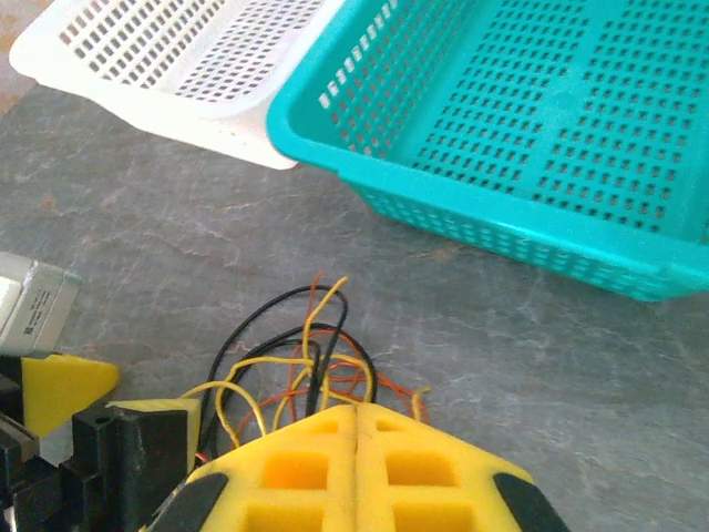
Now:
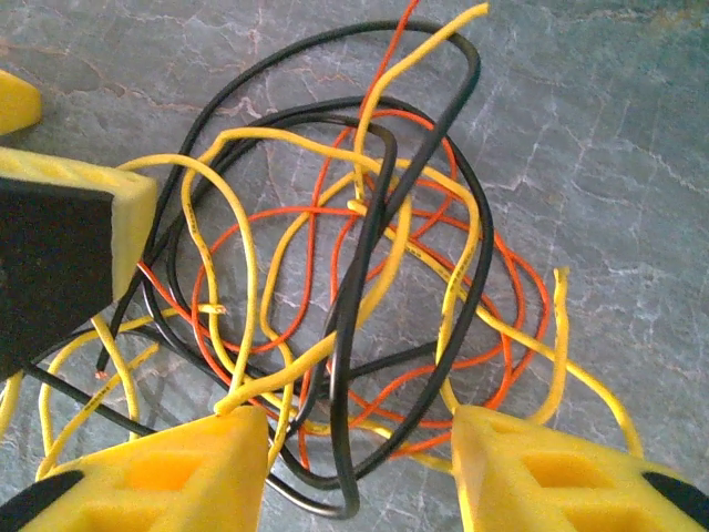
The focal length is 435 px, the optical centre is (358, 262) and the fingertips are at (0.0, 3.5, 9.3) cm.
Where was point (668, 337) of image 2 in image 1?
[489, 408]
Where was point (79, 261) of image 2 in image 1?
[177, 448]
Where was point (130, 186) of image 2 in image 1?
[191, 405]
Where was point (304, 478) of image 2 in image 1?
out of view
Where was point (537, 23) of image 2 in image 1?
[381, 268]
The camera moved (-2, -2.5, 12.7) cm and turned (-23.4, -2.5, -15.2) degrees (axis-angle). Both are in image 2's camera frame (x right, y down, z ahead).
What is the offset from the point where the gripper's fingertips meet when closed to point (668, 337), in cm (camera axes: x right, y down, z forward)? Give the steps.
Match in image 1: (489, 408)
Lens distortion: small
Without the rotation = (489, 408) rotated by (23.4, 2.5, 15.2) degrees = (483, 258)
Parallax in x = 483 − 668 = -185 px
Pixels from centre = 483 − 358 = 125 px
Depth = (focal length × move right − pixels from centre × move ahead) / parallax = (435 × (-2) − 125 × 12.7) / (-185) = (-870 − 1587.5) / (-185) = -2457.5 / (-185) = 13.3 cm
Right of the camera = (x − centre x) × depth / focal length = (668 − 358) × 13.3 / 435 = 9.5 cm
Down from the camera = (y − centre y) × depth / focal length = (337 − 262) × 13.3 / 435 = 2.3 cm
Offset = (right, down, depth) − fingertips = (9.5, 2.3, 13.3) − (0.0, 3.5, 9.3) = (9.5, -1.2, 4.0) cm
Between the fingers? no
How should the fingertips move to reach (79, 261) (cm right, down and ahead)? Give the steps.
Match in image 1: (177, 448)
Lens distortion: small
Without the rotation = (177, 448) rotated by (23.4, 2.5, 15.2) degrees = (193, 214)
Parallax in x = 193 − 79 = 114 px
Pixels from centre = 193 − 358 = -165 px
Depth = (focal length × move right − pixels from centre × move ahead) / parallax = (435 × (-2) − (-165) × 12.7) / 114 = (-870 − (-2095.5)) / 114 = 1225.5 / 114 = 10.8 cm
Right of the camera = (x − centre x) × depth / focal length = (79 − 358) × 10.8 / 435 = -6.9 cm
Down from the camera = (y − centre y) × depth / focal length = (261 − 262) × 10.8 / 435 = 0.0 cm
Offset = (right, down, depth) − fingertips = (-6.9, 0.0, 10.8) − (0.0, 3.5, 9.3) = (-6.9, -3.5, 1.5) cm
Between the fingers? no
